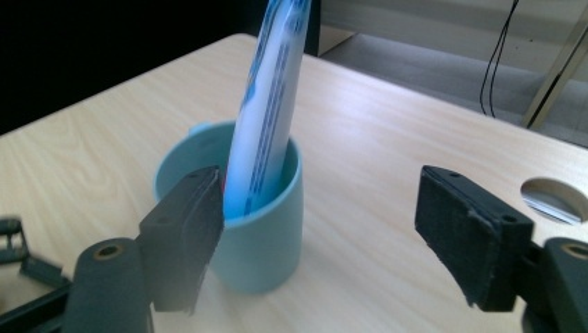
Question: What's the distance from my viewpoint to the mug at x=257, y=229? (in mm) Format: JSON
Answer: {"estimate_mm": 154}

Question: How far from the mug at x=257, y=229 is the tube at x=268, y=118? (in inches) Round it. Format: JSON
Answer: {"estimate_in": 2}

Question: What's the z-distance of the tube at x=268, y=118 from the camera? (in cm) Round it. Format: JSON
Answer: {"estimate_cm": 16}

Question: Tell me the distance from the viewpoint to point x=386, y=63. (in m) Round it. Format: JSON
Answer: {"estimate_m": 1.79}

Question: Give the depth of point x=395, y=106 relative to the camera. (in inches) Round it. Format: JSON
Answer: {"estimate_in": 15}

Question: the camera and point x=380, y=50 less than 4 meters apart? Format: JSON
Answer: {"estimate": true}

